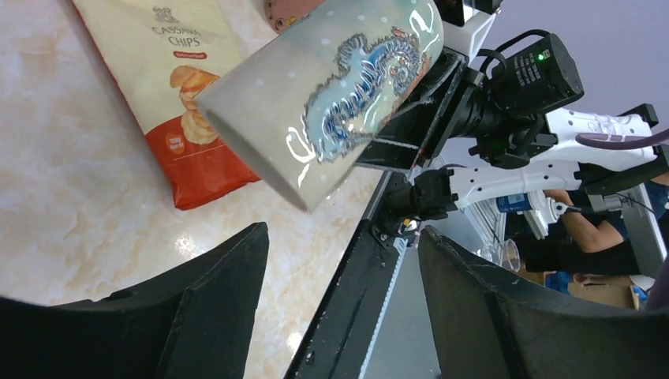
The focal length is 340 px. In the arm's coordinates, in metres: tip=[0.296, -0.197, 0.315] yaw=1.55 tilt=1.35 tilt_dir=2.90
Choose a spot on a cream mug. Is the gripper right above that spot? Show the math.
Cream mug: at (300, 106)
Going straight down, the gripper lands at: (136, 289)
Error right in the image ≈ -0.020 m (as if seen from straight overhead; perspective puts the point's pixel right of the landing spot)
Error up in the image ≈ 0.061 m
Image right, in the arm's axes = (cos(yaw), sin(yaw)) = (cos(1.55), sin(1.55)) = (0.021, 1.000)
Image up, in the arm's axes = (-sin(yaw), cos(yaw)) = (-1.000, 0.021)
Move = error right × image right + error up × image up = -0.020 × (0.021, 1.000) + 0.061 × (-1.000, 0.021) = (-0.061, -0.019) m
Goal = tip + move = (0.296, -0.197) + (-0.061, -0.019) = (0.235, -0.216) m
Distance to move = √((-0.061)² + (-0.019)²) = 0.064 m
Lined up (within 0.02 m)? 0.064 ≥ 0.02, so no
